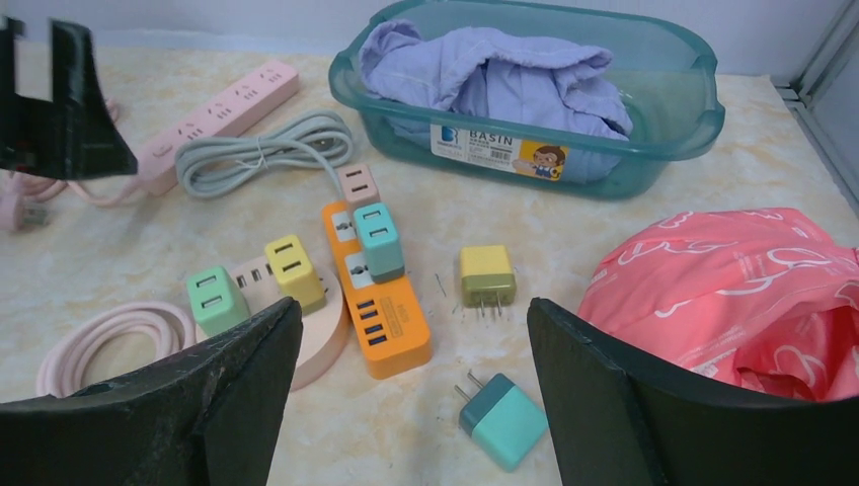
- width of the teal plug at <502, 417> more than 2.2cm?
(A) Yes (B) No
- (A) Yes
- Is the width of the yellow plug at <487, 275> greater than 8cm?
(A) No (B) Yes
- (A) No
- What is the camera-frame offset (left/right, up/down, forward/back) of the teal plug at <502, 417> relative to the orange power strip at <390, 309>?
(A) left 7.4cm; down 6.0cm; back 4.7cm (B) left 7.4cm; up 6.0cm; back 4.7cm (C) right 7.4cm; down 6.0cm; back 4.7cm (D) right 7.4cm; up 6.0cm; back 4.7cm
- (C) right 7.4cm; down 6.0cm; back 4.7cm
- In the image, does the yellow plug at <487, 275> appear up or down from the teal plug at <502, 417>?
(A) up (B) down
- (A) up
